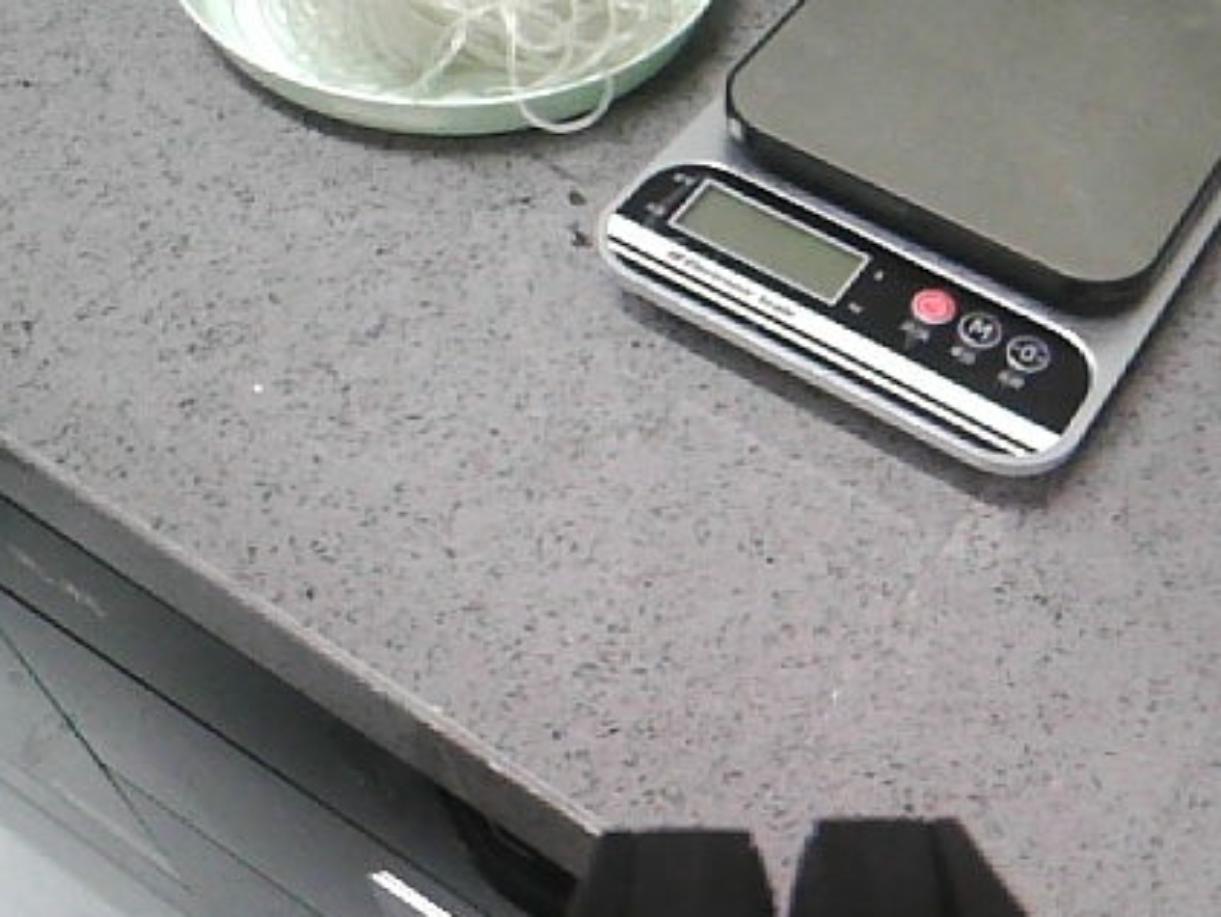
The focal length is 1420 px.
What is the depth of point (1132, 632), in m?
0.366
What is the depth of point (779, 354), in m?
0.383
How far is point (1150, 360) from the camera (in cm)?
41.8
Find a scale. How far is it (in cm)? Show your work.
Position in the image: (947, 195)
Opposite edges: (764, 38), (1175, 291)
Size in the image = √((1175 − 764)² + (291 − 38)²) = 483 px
True size ≈ 14.2 cm
Depth = focal length × true size ÷ size in the image = 1420 × 14.2 ÷ 483 = 41.7 cm
